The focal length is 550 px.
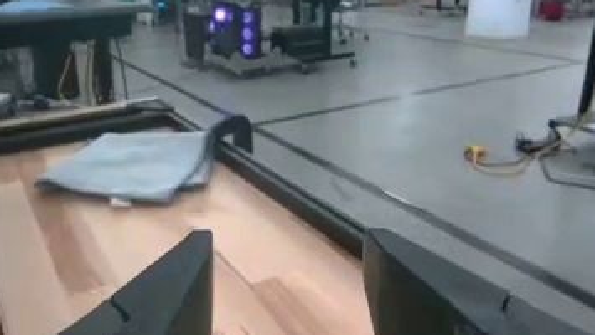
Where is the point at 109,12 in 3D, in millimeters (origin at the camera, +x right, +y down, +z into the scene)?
(-394, -325, 1094)

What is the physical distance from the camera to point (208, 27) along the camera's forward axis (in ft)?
15.927

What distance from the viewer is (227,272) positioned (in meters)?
0.441

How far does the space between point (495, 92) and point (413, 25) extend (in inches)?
91.79

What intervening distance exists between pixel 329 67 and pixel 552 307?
11.564ft

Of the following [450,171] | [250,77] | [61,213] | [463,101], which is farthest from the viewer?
[250,77]

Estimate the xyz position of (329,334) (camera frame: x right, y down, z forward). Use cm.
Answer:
(2.0, 11.3, 37.4)

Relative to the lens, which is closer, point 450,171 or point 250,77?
point 450,171

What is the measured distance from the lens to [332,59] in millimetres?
5175

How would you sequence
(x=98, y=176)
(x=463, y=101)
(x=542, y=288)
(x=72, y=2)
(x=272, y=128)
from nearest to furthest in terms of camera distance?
1. (x=98, y=176)
2. (x=72, y=2)
3. (x=542, y=288)
4. (x=272, y=128)
5. (x=463, y=101)

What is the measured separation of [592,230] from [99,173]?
220.0cm

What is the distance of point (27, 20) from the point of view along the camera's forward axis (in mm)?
1004

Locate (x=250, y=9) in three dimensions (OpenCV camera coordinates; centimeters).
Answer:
(-40.6, -134.1, 456.2)

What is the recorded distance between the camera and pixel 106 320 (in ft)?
0.218

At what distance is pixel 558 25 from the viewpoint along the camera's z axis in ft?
20.759

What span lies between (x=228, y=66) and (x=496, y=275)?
10.960ft

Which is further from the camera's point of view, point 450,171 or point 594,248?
point 450,171

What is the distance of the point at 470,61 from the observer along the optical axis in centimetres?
508.8

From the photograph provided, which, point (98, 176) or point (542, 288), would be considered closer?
point (98, 176)

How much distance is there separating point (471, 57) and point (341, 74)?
1334 mm

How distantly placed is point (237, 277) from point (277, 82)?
416.3 centimetres

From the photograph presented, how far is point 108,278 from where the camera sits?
428 millimetres

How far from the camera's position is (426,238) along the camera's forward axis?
2210 millimetres
